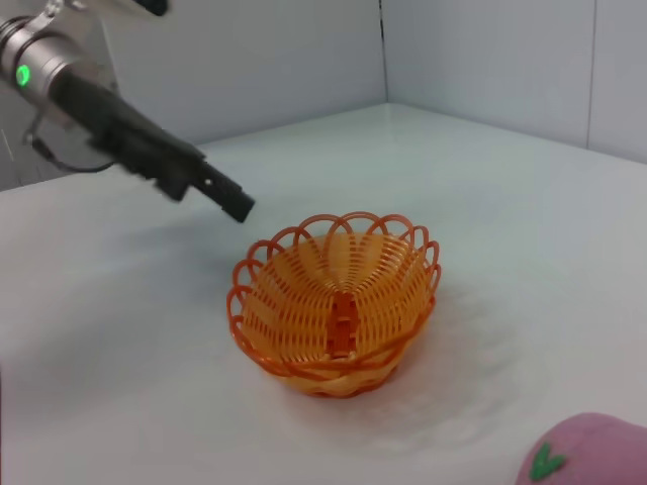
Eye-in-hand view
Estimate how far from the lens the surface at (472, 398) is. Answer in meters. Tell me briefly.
The distance between the lens and the surface at (472, 398) is 0.300 m.
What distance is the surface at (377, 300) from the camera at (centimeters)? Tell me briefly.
The z-distance from the camera to the surface at (377, 300) is 37.0 cm.
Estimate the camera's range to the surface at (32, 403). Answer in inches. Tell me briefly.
The surface at (32, 403) sits 13.5 in from the camera.
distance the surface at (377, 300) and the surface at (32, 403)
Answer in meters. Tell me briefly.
The surface at (377, 300) and the surface at (32, 403) are 0.203 m apart.
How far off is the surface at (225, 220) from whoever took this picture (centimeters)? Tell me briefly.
Seen from the camera, the surface at (225, 220) lies at a depth of 57.2 cm.
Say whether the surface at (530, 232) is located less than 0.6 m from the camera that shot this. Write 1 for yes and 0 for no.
1
